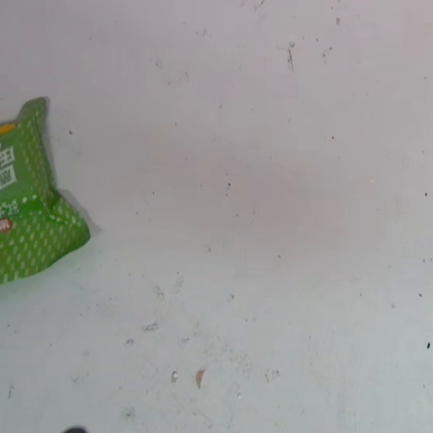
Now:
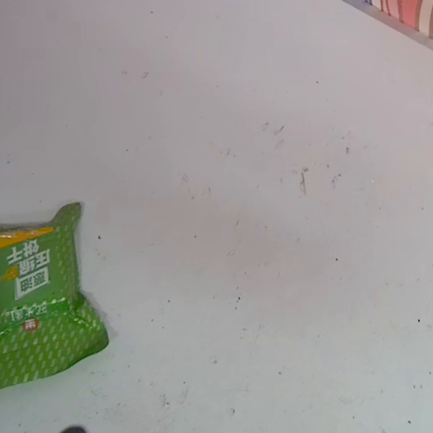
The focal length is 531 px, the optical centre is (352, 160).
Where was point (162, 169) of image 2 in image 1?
[132, 55]
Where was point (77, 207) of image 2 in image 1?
[41, 102]
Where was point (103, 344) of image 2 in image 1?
[85, 239]
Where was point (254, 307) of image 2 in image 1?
[246, 193]
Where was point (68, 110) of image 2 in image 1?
out of view
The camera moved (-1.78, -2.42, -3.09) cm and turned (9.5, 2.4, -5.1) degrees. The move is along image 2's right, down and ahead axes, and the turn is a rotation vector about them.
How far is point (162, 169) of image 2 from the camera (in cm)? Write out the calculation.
Same point in image 1: (132, 55)
Lens distortion: small, but non-square pixels can throw off triangulation
Depth ≈ 36.2 cm
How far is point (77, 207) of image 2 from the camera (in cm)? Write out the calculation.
Same point in image 1: (41, 102)
Lens distortion: small, but non-square pixels can throw off triangulation
Depth ≈ 32.3 cm
